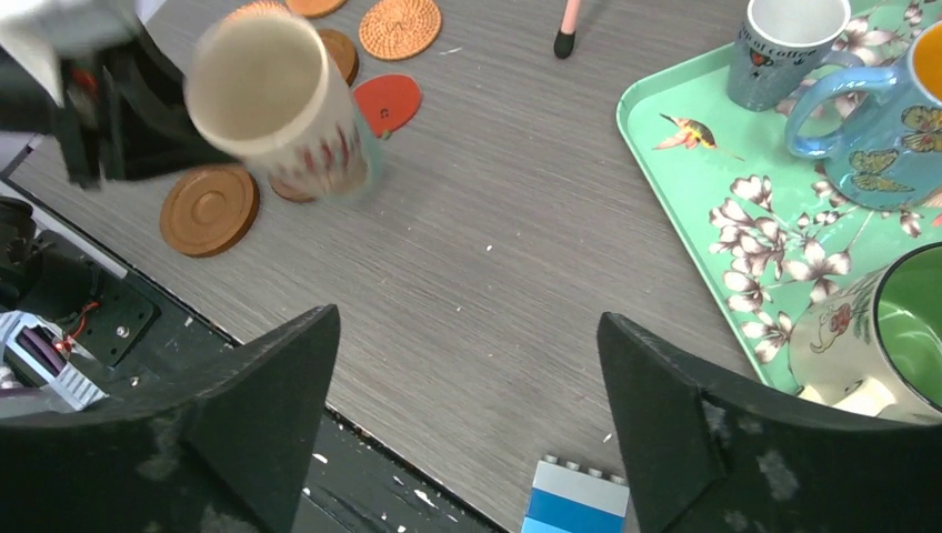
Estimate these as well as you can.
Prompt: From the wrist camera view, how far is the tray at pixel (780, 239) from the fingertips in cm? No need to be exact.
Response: 35

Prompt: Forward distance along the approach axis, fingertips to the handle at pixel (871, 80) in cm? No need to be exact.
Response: 21

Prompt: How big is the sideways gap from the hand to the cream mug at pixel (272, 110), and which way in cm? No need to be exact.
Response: left: 15

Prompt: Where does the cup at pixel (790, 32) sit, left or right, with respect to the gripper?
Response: right

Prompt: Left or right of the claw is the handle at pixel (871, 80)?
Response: right

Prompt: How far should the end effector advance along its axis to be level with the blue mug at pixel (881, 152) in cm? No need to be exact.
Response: 19

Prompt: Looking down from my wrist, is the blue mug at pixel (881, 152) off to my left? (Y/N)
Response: N.

